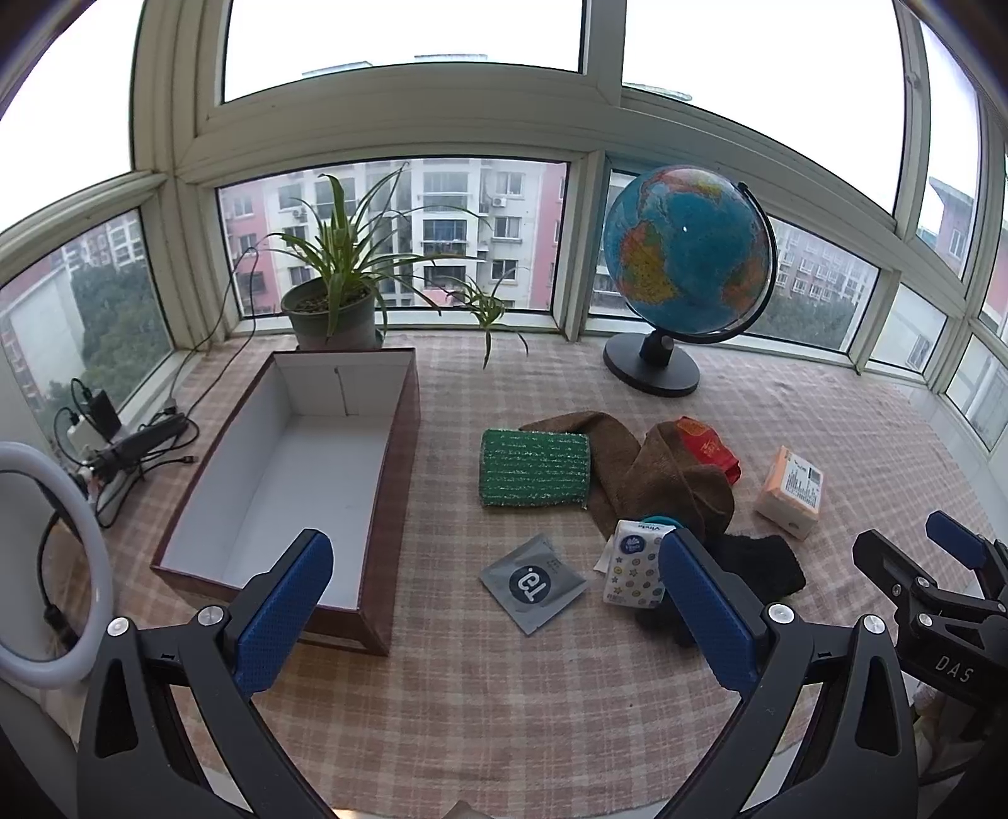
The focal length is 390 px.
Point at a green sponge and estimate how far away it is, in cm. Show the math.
Position in the image: (534, 468)
Edges: (479, 467), (591, 471)
Span in the image = √((591 − 479)² + (471 − 467)²) = 112 px
Actual span ≈ 11.7 cm
Depth = focal length × actual span ÷ span in the image = 390 × 11.7 ÷ 112 = 40.7 cm
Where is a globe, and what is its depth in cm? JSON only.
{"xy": [687, 259], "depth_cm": 38.6}
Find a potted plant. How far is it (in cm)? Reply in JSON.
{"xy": [334, 309], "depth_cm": 40.0}
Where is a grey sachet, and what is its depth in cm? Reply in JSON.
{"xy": [533, 583], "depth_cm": 32.5}
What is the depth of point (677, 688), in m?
0.247
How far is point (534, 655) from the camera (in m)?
0.277
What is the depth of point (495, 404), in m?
0.524
